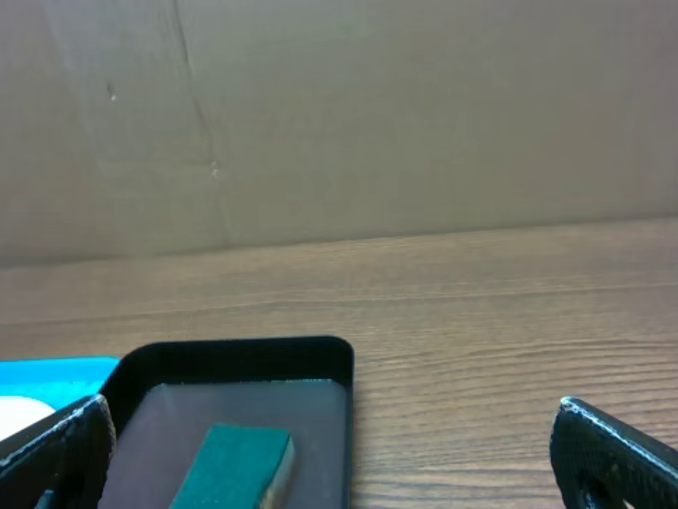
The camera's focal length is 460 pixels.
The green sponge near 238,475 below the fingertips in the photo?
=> yep
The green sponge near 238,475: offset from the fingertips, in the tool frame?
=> 5.4cm to the left, 15.9cm down and 11.7cm forward
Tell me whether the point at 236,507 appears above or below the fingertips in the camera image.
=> below
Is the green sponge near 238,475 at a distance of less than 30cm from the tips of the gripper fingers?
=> yep
